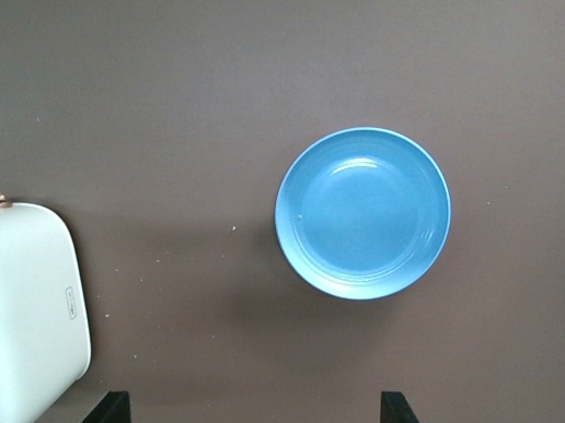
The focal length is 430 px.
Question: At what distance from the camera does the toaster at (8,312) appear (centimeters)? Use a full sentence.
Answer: The camera is separated from the toaster at (8,312) by 38cm.

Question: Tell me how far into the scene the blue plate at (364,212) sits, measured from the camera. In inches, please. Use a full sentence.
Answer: The distance between the lens and the blue plate at (364,212) is 20in.

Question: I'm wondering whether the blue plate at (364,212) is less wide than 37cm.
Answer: yes

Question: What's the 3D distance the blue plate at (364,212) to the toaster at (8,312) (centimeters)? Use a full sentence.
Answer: Measured point to point, the blue plate at (364,212) and the toaster at (8,312) are 38cm apart.

